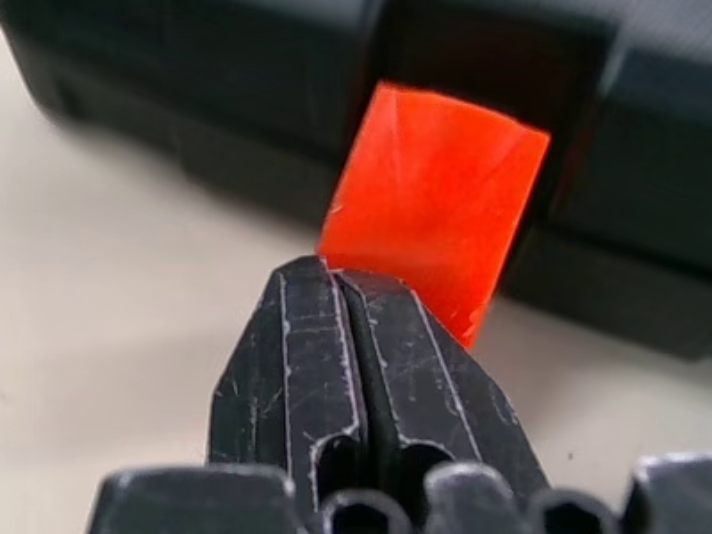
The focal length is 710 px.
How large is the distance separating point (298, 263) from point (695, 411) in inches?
3.55

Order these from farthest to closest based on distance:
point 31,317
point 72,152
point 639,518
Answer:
point 72,152, point 31,317, point 639,518

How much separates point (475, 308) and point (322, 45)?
51 millimetres

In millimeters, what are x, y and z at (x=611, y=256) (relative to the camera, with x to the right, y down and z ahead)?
(44, -2, 129)

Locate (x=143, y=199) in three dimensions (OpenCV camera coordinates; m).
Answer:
(-0.049, -0.016, 0.159)

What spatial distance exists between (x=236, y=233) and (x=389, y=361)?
9.0 centimetres

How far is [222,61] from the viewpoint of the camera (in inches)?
5.19

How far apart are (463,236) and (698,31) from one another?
4.8cm

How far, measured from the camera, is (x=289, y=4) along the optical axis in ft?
0.389

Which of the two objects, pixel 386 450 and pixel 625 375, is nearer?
pixel 386 450

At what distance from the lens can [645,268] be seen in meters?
0.129

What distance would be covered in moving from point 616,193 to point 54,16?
0.388ft

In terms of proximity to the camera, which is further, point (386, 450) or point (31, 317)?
point (31, 317)

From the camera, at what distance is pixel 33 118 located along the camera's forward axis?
0.173 m

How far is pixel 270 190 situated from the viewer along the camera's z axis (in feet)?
0.500

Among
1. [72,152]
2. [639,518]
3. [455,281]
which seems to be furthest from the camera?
[72,152]

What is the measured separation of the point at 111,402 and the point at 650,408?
10.1 cm

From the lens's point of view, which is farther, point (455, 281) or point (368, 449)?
point (455, 281)

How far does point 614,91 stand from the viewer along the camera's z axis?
11.0cm

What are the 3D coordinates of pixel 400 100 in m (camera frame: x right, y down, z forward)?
(0.007, -0.026, 0.112)

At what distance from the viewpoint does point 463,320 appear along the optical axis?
0.108m

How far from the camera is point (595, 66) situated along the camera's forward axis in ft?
0.365

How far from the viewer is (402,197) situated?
0.109 metres
